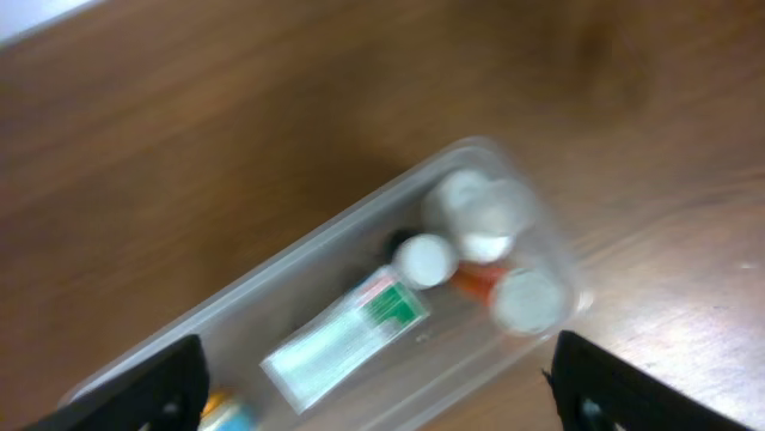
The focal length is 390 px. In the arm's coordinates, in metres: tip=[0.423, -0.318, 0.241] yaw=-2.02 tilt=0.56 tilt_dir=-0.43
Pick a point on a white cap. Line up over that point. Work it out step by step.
White cap: at (426, 256)
Going straight down, the gripper lands at: (385, 287)
Gap right in the image ≈ 0.024 m
Gap up in the image ≈ 0.024 m
Image right, in the arm's axes = (cos(yaw), sin(yaw)) = (cos(-2.02), sin(-2.02)) = (-0.434, -0.901)
Image up, in the arm's axes = (-sin(yaw), cos(yaw)) = (0.901, -0.434)
Move = gap right * image right + gap up * image up = 0.024 * (-0.434, -0.901) + 0.024 * (0.901, -0.434) = (0.011, -0.032) m
Target = tip + move = (0.423, -0.318) + (0.011, -0.032) = (0.434, -0.350) m
Length of the move = sqrt(0.011^2 + (-0.032)^2) = 0.034 m
Lined up already (within 0.02 m)? 0.034 >= 0.02, so no
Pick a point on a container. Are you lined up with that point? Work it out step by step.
Container: at (452, 353)
Going straight down, the gripper lands at: (385, 287)
Gap right in the image ≈ 0.059 m
Gap up in the image ≈ -0.059 m
Image right, in the arm's axes = (cos(yaw), sin(yaw)) = (cos(-2.02), sin(-2.02)) = (-0.434, -0.901)
Image up, in the arm's axes = (-sin(yaw), cos(yaw)) = (0.901, -0.434)
Move = gap right * image right + gap up * image up = 0.059 * (-0.434, -0.901) + (-0.059) * (0.901, -0.434) = (-0.079, -0.028) m
Target = tip + move = (0.423, -0.318) + (-0.079, -0.028) = (0.344, -0.346) m
Length of the move = sqrt((-0.079)^2 + (-0.028)^2) = 0.084 m
Lined up (within 0.02 m)? 0.084 >= 0.02, so no
